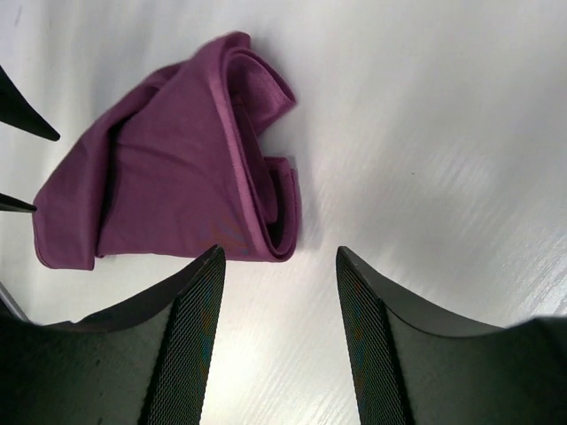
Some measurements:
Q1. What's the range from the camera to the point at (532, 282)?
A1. Depth: 6.0 in.

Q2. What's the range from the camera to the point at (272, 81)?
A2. Depth: 7.7 in.

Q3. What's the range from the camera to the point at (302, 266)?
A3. Depth: 8.4 in.

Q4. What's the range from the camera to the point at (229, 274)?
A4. Depth: 9.7 in.

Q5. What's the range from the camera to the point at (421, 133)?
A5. Depth: 6.7 in.

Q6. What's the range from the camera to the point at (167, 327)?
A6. Depth: 3.0 in.

